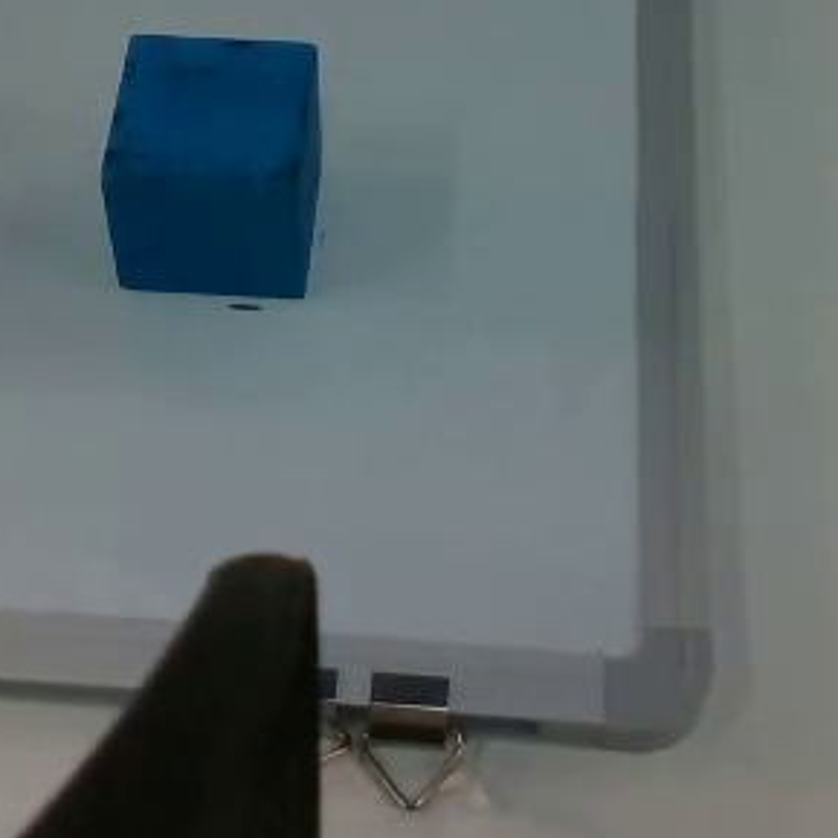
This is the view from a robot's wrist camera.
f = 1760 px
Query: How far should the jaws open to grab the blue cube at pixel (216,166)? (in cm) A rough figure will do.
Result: 5 centimetres
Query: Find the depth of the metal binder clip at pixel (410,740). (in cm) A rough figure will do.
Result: 39 centimetres
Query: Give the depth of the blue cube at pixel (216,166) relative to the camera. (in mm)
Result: 431 millimetres
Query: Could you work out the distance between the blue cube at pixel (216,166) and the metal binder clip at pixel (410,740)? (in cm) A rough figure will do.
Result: 14 centimetres
